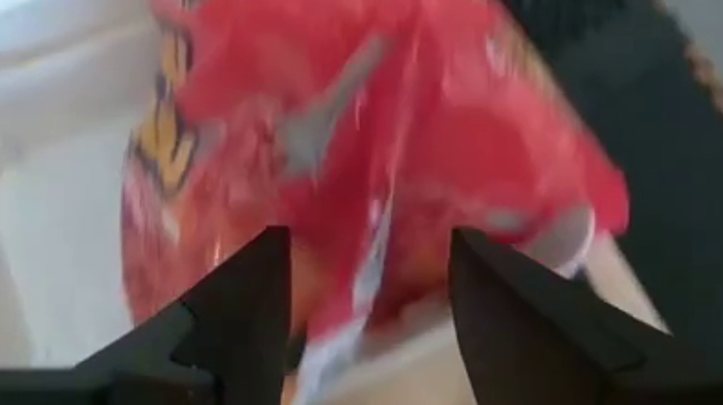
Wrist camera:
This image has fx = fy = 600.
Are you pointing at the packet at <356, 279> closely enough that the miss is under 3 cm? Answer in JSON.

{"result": true}

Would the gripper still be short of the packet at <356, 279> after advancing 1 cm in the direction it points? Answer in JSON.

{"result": true}

